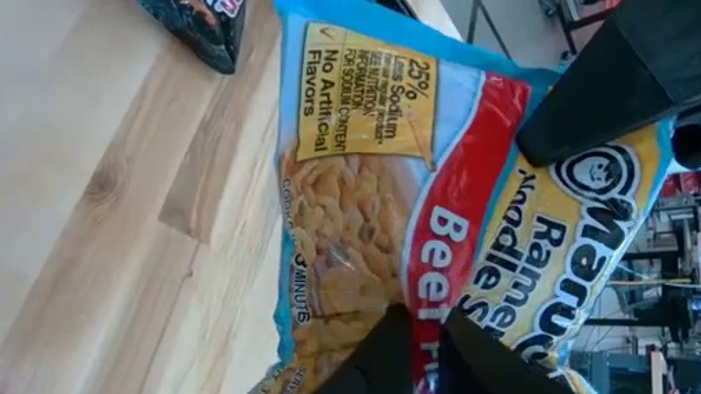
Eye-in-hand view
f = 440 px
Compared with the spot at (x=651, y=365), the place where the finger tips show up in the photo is higher.
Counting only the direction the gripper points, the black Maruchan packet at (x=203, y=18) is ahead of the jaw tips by 23.1 centimeters.
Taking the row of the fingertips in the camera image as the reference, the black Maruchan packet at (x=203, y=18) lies above it.
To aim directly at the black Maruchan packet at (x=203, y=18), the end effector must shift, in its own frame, up.
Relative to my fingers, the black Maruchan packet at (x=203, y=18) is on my left.
